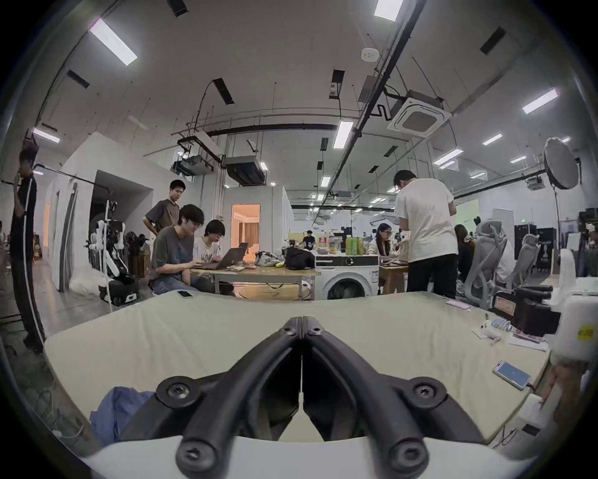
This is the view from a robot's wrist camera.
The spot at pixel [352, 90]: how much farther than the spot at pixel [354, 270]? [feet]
7.4 ft.
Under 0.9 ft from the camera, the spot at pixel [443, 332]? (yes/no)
No.
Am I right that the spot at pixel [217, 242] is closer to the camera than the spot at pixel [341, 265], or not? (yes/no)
No.
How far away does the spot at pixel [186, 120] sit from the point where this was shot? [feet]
14.7 ft.
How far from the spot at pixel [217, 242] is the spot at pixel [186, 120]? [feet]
18.8 ft.
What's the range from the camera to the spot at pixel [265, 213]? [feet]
21.1 ft.
